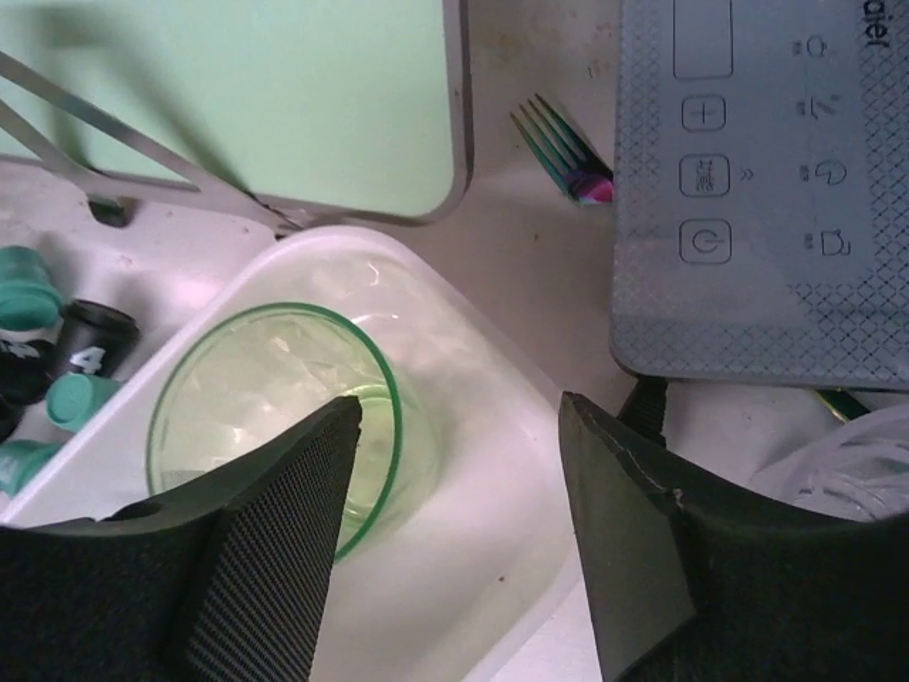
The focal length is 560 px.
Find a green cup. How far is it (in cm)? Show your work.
Position in the image: (77, 397)
Edges: (53, 421), (95, 376)
Size in the image = sqrt((95 - 53)^2 + (421 - 376)^2) = 62 px
Real size ≈ 2.7 cm
Distance = focal length * real size / size in the image = 560 * 2.7 / 62 = 24.4 cm
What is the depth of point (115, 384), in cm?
26.2
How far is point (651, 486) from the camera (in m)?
0.084
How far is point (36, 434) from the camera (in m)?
0.294
